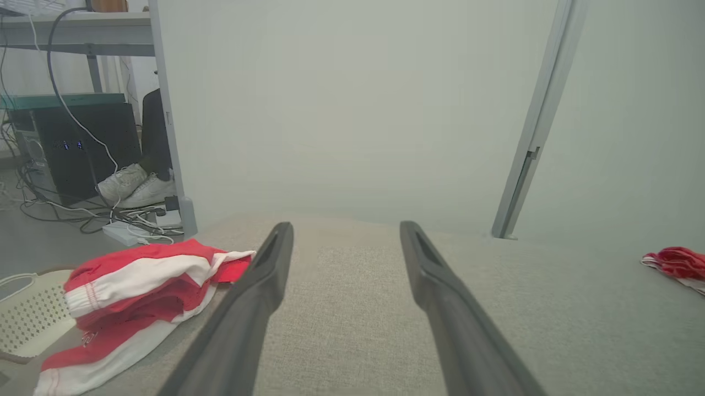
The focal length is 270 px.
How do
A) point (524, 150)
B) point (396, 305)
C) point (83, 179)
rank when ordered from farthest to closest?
point (83, 179)
point (524, 150)
point (396, 305)

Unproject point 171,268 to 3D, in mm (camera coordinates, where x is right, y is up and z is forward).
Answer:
(-144, -46, 213)

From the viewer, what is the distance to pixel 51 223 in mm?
1070

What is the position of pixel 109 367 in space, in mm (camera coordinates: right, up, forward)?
(-188, -122, 200)

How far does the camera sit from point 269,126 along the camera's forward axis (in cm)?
71.9

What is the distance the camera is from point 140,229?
3.558 feet

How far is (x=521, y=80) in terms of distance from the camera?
61.3cm

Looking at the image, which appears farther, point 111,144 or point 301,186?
point 111,144

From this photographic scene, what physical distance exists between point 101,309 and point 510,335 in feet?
1.132

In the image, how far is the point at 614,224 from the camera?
71.3 cm

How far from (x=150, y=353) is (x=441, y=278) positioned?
266 millimetres

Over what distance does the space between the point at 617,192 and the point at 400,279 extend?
749 mm

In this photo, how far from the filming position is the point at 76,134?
97.5 cm

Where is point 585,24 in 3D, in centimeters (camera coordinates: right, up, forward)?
(52.1, 41.6, 56.1)

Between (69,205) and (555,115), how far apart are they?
1.821m

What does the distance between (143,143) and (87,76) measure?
0.668 m

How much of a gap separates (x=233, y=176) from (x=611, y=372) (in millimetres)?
839

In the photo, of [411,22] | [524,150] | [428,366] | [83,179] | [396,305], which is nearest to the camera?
[428,366]

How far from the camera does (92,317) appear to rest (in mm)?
185

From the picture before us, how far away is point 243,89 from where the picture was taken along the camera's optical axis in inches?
27.13

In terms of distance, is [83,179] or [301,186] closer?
[301,186]

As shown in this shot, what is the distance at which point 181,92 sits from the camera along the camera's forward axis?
27.95 inches

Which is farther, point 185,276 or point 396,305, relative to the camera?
point 396,305
